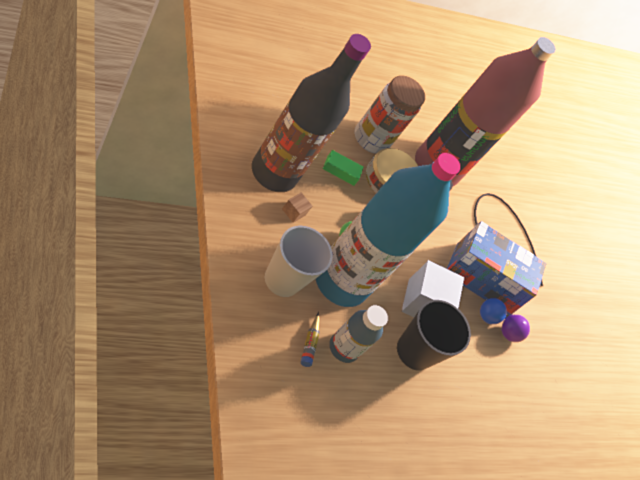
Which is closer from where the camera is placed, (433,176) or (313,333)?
(433,176)

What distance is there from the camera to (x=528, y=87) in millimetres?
1393

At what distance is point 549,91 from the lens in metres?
1.823

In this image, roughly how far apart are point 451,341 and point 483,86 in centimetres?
37.7

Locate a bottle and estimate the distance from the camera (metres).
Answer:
(358,334), 1.283 metres

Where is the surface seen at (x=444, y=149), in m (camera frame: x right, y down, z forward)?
(0.196, -0.142, 1.522)

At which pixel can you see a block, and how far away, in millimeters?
(343, 167), 1492 millimeters

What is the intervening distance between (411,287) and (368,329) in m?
0.178

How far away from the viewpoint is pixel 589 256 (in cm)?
164.6

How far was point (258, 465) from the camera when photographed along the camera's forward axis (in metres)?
1.216

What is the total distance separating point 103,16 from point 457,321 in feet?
5.041

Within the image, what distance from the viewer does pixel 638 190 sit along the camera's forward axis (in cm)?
178.5

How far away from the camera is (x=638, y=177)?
5.918ft

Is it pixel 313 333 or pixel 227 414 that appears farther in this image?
pixel 313 333

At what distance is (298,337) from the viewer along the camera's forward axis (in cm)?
133.3

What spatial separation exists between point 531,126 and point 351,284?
0.598 meters

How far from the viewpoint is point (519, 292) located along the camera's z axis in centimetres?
146.0

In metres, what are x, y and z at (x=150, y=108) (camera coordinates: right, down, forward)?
(-0.346, -0.268, 1.977)

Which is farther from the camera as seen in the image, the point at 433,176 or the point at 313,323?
the point at 313,323
